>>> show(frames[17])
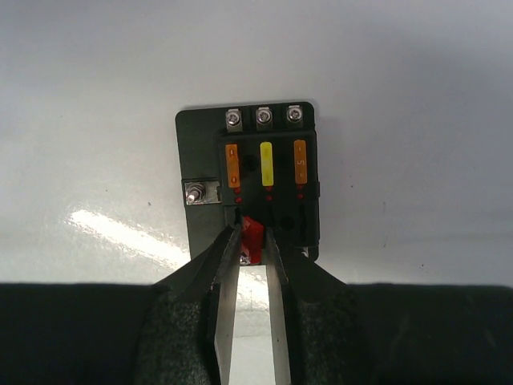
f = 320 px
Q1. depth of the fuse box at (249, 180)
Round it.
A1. 6 inches.

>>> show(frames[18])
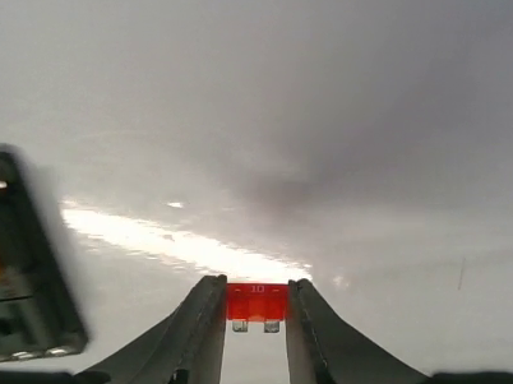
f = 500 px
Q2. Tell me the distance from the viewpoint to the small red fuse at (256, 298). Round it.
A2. 5 inches.

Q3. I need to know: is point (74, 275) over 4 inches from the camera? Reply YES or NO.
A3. YES.

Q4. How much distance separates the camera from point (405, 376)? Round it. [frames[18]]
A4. 3 inches.

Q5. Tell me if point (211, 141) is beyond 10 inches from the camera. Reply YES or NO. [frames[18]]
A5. NO.

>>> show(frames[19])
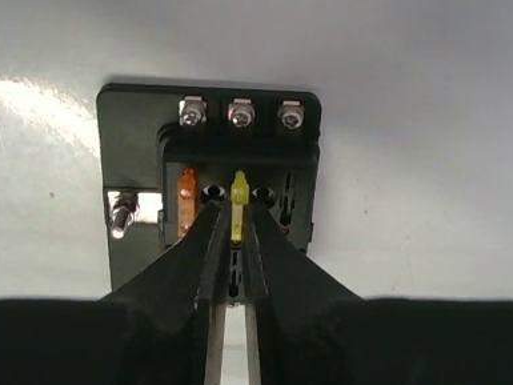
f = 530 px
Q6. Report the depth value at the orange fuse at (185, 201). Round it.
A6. 6 inches.

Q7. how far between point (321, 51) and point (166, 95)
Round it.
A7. 2 inches.

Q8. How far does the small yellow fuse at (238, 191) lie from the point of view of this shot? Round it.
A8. 6 inches.

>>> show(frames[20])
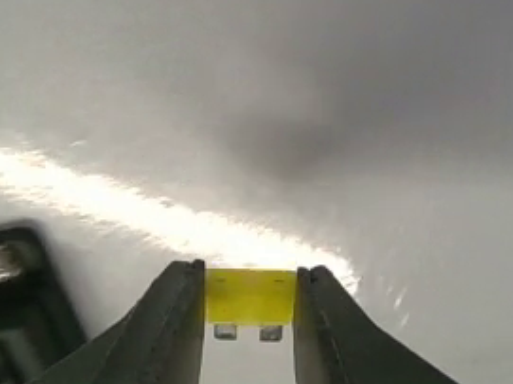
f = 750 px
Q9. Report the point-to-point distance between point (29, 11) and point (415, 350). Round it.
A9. 5 inches.

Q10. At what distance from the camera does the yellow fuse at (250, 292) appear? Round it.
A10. 6 inches.

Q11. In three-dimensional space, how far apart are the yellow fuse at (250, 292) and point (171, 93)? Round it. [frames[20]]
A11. 2 inches.

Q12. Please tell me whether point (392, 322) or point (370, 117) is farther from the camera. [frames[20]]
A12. Point (392, 322).

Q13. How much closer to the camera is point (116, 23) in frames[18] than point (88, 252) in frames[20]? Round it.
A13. 1 inch.

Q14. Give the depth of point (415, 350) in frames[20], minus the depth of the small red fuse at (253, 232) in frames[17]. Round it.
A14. 2 inches.

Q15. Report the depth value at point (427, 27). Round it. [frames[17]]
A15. 6 inches.

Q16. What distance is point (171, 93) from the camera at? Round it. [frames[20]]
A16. 6 inches.

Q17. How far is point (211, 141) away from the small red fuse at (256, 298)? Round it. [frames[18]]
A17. 2 inches.

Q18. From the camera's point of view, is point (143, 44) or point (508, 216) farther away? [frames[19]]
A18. Point (508, 216).

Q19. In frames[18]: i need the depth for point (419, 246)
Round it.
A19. 7 inches.

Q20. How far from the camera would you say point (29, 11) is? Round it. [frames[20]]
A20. 6 inches.

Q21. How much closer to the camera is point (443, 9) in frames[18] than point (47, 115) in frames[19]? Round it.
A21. 1 inch.

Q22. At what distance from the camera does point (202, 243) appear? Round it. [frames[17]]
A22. 7 inches.

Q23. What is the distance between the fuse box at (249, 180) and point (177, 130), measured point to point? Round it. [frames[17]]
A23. 2 inches.

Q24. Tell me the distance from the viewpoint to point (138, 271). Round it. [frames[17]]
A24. 7 inches.

